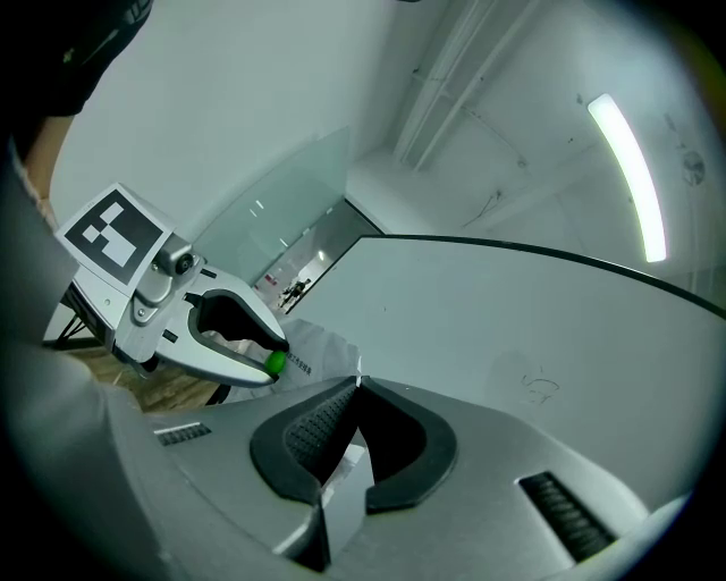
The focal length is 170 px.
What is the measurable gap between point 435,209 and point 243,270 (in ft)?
7.562

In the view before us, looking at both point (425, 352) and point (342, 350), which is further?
point (425, 352)

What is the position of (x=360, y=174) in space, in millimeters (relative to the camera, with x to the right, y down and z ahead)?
(-39, -1441, 1905)

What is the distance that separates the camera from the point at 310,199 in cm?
131.4

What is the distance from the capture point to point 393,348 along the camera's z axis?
0.314 m

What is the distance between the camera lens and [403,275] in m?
0.442

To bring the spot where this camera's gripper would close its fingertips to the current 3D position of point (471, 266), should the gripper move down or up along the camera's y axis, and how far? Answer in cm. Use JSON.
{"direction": "up", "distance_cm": 10.4}

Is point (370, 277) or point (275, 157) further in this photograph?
point (275, 157)

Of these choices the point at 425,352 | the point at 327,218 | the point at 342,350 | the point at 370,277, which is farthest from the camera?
the point at 327,218

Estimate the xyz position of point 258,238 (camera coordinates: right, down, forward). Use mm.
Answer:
(-777, -373, 1122)

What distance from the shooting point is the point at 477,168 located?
5.525 ft

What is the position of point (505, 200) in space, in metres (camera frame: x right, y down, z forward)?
(1.866, -1.171, 1.713)

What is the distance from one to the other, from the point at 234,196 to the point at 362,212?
128.6 centimetres

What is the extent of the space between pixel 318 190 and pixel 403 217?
105.6 centimetres

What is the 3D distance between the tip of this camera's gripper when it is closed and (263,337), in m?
0.101

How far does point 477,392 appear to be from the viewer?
19.0cm

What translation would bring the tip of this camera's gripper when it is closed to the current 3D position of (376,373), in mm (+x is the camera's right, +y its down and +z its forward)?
(30, 102, 188)

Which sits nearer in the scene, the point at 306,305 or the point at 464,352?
the point at 464,352

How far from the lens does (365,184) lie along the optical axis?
1.891m

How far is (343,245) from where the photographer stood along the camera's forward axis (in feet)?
9.601

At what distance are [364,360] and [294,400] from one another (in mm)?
278

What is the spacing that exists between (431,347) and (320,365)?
206mm

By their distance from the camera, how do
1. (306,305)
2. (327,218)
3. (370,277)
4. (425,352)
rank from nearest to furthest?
1. (425,352)
2. (370,277)
3. (306,305)
4. (327,218)

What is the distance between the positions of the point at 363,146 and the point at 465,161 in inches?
52.20

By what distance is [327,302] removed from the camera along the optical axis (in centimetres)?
55.6

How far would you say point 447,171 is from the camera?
1.968 m

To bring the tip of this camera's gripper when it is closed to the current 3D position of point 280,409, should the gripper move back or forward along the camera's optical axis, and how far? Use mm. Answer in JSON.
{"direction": "back", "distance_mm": 48}
